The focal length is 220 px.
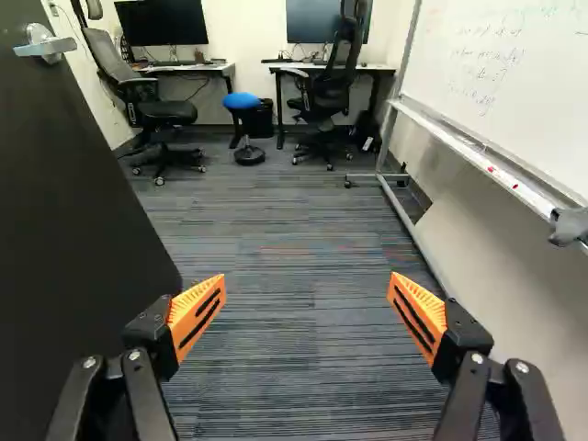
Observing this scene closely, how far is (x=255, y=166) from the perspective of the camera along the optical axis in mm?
2186

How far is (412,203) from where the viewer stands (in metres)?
1.732

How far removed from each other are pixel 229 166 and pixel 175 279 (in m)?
1.430

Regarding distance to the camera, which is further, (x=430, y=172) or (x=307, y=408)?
(x=430, y=172)

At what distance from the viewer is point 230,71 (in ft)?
7.834

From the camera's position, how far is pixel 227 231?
1.468 metres

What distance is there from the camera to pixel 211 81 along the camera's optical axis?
2.548 metres

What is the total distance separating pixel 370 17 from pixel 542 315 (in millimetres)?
2761

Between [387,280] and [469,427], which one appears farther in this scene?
[387,280]

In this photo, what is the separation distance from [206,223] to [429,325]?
5.221 ft

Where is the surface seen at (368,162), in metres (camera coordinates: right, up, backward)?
(0.704, 0.722, -2.298)

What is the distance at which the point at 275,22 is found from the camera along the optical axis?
2.200 m

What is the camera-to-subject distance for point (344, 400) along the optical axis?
798 millimetres

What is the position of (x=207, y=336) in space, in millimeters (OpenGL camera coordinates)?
(-417, -467, -959)

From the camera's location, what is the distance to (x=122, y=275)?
25.88 inches

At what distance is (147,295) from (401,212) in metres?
1.472

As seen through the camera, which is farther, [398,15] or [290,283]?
[398,15]
